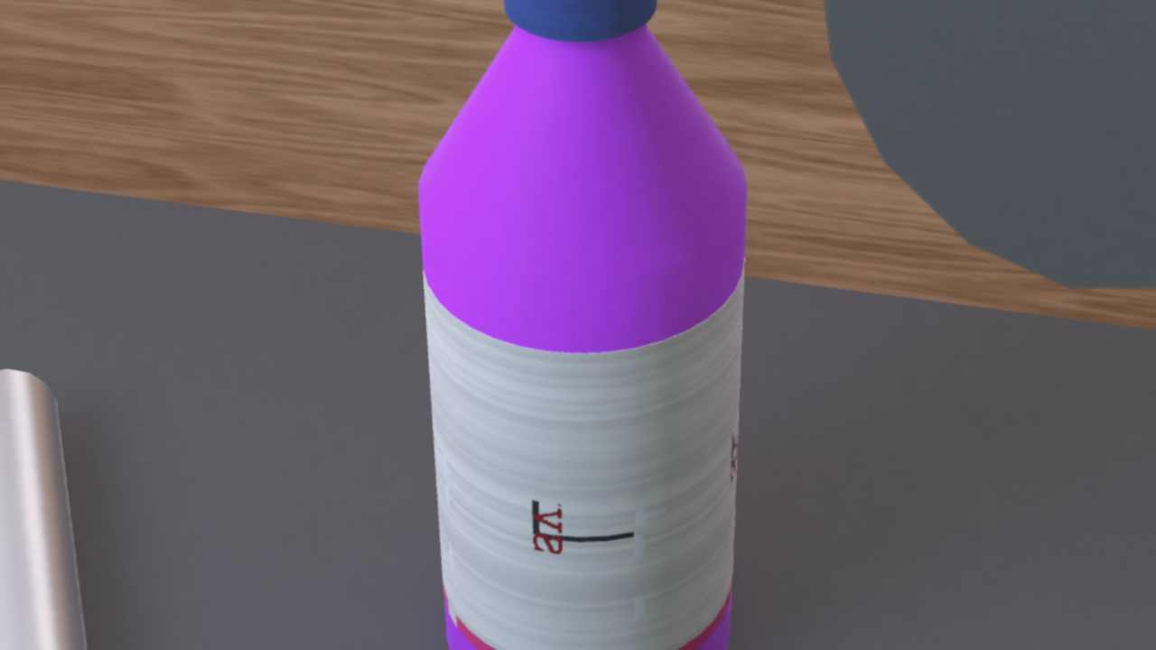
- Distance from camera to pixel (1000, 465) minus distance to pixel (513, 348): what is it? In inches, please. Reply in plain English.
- Roughly 5.3 inches farther from the camera.
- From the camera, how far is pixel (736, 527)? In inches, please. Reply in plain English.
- Around 22.9 inches.
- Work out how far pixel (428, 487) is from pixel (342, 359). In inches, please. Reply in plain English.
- It comes to 2.4 inches.
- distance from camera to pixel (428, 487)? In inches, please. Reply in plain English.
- It's 23.4 inches away.
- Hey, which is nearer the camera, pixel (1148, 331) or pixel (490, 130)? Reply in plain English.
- The nearer one is pixel (490, 130).
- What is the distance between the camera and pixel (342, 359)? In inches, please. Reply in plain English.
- Depth: 25.2 inches.
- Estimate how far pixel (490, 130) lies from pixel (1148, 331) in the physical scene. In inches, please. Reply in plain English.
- Looks like 10.3 inches.
